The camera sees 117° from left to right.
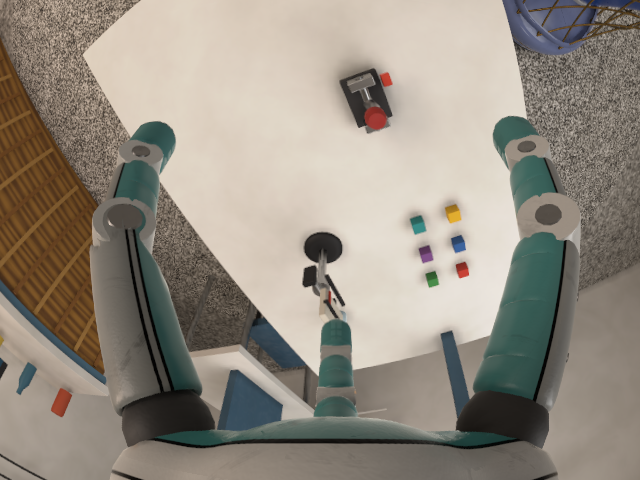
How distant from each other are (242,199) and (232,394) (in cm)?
98.2

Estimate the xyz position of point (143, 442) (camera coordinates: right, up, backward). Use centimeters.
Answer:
(-2.9, -3.3, -3.8)

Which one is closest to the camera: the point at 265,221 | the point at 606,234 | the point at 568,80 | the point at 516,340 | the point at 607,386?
the point at 516,340

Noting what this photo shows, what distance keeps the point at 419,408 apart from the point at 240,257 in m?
1.960

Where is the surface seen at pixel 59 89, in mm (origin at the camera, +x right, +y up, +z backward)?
(-1546, 893, -1247)

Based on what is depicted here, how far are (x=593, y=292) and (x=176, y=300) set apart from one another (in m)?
3.563

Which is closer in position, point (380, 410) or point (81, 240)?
point (81, 240)

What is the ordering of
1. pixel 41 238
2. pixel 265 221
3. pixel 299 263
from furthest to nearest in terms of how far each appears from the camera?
pixel 41 238 → pixel 299 263 → pixel 265 221

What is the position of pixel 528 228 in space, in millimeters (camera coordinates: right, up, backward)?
(51, 3, -65)

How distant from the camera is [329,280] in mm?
704

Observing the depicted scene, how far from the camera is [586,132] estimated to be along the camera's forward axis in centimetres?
128.5

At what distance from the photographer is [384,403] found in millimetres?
2227

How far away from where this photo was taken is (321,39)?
0.551 metres

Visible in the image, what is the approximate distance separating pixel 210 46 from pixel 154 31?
14.9cm

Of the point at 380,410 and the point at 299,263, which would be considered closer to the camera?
the point at 299,263

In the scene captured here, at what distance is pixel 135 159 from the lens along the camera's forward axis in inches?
3.40

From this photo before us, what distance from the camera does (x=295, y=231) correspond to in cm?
85.4

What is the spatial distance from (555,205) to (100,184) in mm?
2198

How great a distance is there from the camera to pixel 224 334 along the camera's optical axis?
252.8 cm

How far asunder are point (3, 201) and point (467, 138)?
209.2 centimetres

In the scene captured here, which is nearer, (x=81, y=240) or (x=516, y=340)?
(x=516, y=340)

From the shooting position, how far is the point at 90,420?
68.47 inches

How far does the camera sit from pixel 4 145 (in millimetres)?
1074
